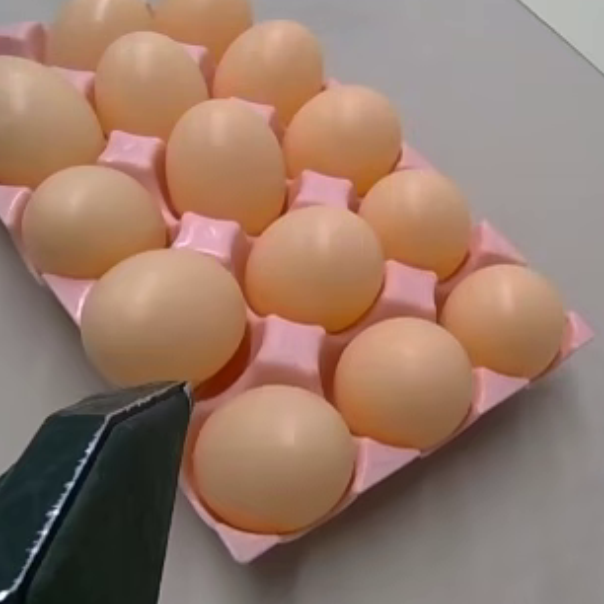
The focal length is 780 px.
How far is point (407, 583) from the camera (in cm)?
21.0
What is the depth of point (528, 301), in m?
0.240
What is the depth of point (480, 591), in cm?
21.1
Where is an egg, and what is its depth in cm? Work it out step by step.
Position in the image: (273, 456)
Opposite edges: (273, 385), (273, 533)
Span in pixels = 533 − 385 = 148 px
Actual span ≈ 3.8 cm
Depth = focal length × actual span / span in pixels = 780 × 3.8 / 148 = 20.0 cm
